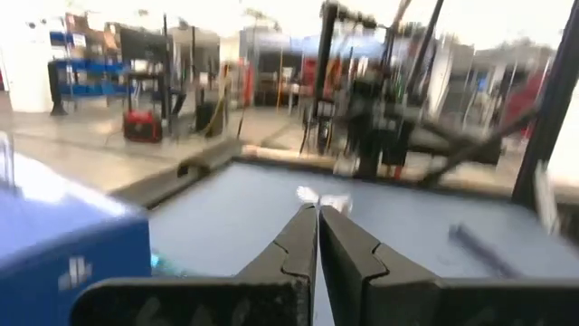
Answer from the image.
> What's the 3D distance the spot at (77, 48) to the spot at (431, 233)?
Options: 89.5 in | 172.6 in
172.6 in
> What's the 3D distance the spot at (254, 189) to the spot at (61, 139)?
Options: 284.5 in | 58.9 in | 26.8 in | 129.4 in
129.4 in
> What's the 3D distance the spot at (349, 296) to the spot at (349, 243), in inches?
0.5 in
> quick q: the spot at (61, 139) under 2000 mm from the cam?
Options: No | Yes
No
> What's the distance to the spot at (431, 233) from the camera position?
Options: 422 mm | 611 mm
422 mm
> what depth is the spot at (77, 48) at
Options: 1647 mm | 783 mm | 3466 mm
3466 mm
